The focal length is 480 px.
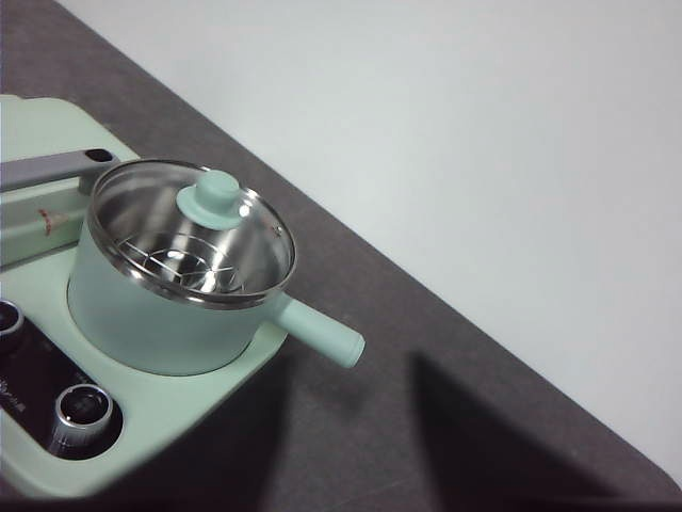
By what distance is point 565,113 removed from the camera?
2.081 ft

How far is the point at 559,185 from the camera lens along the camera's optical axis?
2.174 ft

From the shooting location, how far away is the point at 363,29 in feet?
2.29

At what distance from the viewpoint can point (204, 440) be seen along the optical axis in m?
0.08

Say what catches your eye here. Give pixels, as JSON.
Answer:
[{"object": "glass lid", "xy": [192, 229]}, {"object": "wire rack", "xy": [188, 267]}]

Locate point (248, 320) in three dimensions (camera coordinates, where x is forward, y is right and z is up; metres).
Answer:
(0.361, -0.076, -0.050)

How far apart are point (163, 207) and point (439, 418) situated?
0.36m

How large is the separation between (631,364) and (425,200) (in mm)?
380

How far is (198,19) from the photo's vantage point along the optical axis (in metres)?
0.80

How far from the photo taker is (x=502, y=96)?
657mm

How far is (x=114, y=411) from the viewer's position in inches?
12.72

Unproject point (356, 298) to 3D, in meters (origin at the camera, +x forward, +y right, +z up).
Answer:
(0.664, 0.009, -0.061)

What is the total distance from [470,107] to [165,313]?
0.52 metres

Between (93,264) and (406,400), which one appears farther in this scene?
(406,400)

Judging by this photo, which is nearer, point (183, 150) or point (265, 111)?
point (183, 150)

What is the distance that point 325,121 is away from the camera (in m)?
0.77

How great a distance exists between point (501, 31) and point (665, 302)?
42.5cm

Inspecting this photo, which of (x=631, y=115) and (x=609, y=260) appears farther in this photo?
(x=609, y=260)
